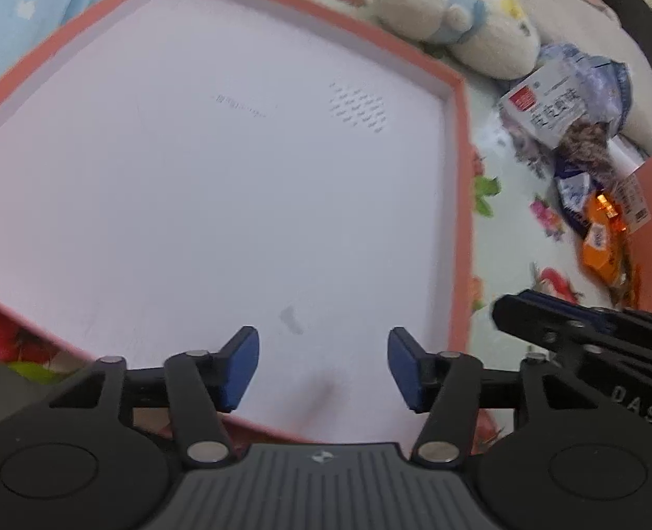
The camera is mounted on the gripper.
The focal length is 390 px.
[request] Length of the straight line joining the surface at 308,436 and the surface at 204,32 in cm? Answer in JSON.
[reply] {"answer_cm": 30.7}
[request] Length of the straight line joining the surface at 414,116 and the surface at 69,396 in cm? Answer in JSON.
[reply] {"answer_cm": 33.4}
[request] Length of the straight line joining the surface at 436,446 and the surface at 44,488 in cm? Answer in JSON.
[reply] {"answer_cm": 6.8}
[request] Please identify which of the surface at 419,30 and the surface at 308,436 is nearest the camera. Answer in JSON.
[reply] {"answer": "surface at 308,436"}
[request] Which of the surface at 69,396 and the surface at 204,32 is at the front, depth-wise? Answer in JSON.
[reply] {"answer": "surface at 69,396"}
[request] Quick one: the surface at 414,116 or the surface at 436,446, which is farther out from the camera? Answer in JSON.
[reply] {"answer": "surface at 414,116"}
